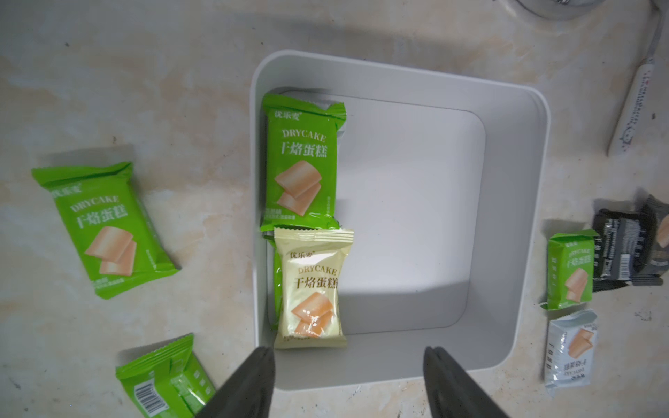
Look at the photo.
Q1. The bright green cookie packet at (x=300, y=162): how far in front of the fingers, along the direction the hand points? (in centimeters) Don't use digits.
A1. eight centimetres

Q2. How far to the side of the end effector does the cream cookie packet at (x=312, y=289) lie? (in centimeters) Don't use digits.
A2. left two centimetres

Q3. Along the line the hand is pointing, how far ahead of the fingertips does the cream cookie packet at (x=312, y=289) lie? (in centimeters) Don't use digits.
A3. six centimetres

